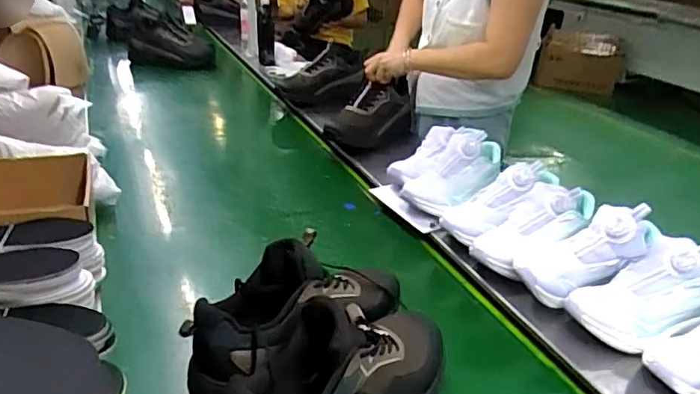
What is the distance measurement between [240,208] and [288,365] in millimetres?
580

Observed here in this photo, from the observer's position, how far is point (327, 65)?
1.546 meters

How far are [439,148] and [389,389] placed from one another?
2.040 feet

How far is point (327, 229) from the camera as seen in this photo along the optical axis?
1.035 m

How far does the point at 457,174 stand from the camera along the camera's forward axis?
1.063m

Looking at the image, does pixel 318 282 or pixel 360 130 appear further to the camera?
pixel 360 130

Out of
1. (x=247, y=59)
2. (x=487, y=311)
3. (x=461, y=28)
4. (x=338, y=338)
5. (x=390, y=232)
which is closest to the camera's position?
(x=338, y=338)

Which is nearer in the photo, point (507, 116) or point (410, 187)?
point (410, 187)

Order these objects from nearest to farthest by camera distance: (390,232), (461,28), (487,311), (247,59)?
(487,311) → (390,232) → (461,28) → (247,59)

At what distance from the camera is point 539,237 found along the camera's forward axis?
0.863 m

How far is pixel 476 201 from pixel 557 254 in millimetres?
205

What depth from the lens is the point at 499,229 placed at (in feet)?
2.937

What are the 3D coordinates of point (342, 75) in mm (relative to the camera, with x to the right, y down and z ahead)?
(-21, -346, 1560)

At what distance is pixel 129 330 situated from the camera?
828mm

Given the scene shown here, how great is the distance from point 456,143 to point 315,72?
64.1 cm

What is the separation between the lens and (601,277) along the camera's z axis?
0.793 metres

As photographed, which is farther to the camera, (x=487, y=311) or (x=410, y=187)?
(x=410, y=187)

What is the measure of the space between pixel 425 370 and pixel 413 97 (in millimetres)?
846

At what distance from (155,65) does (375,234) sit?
4.076ft

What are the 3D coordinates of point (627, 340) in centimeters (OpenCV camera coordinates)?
(37.3, 19.3, 73.4)

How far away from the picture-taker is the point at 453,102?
4.418 ft

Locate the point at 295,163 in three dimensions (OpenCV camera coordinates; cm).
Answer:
(-13.6, -8.4, 135.2)

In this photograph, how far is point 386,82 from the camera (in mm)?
1277
